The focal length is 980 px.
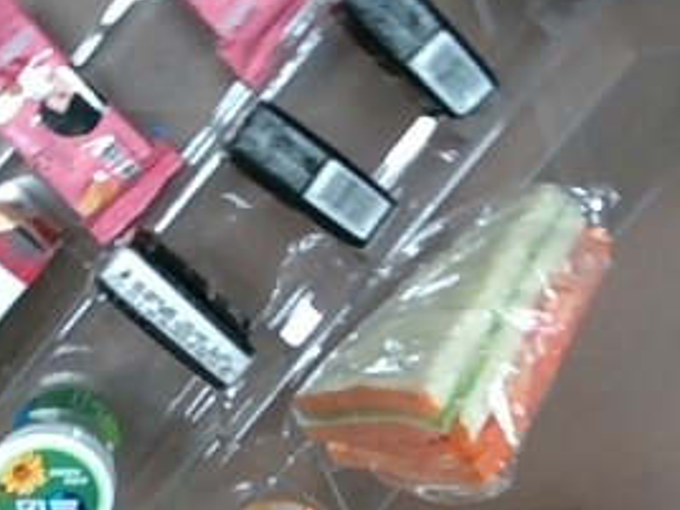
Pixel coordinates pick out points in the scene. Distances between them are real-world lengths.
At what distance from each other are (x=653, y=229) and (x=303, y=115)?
21.9 cm

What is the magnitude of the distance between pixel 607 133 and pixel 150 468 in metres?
0.326

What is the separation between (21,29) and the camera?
0.466 m

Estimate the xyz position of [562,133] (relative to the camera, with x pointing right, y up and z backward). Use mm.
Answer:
(126, 68, -584)

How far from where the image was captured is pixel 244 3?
480mm

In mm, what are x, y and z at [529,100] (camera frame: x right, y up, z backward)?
(106, 86, -579)

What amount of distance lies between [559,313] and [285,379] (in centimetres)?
21.9

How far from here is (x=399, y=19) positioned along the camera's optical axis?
415 millimetres

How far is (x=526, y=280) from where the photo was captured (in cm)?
37.6

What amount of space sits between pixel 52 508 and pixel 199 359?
3.47 inches

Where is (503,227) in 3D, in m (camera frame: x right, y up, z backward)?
(0.064, 0.010, -0.396)

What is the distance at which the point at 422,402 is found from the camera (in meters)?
0.314

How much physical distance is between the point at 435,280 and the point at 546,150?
0.722ft

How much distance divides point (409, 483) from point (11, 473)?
16.2cm

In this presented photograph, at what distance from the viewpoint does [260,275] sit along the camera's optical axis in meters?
0.555

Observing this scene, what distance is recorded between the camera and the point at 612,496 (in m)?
0.612

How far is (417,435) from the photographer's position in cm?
32.8

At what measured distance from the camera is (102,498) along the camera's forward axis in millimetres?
390
